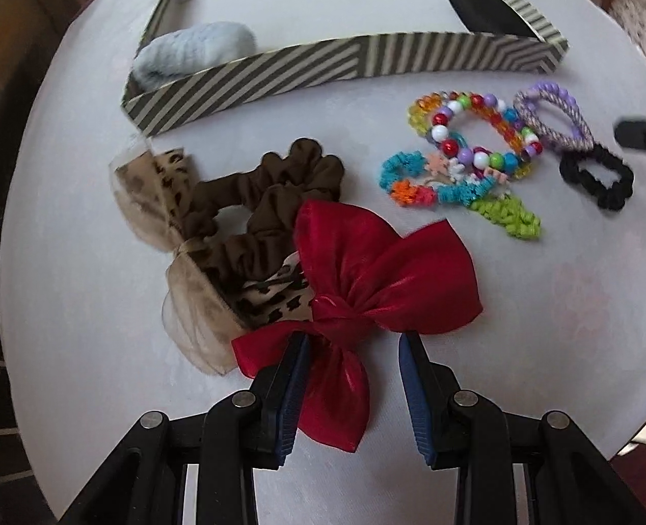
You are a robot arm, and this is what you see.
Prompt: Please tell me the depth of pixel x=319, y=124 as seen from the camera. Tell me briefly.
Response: It's 17.0 centimetres away.

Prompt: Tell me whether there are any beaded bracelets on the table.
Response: Yes, there are colourful beaded bracelets on the table.

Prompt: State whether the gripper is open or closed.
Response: It is open.

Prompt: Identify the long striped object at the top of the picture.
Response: It is a shallow box or tray with striped sides.

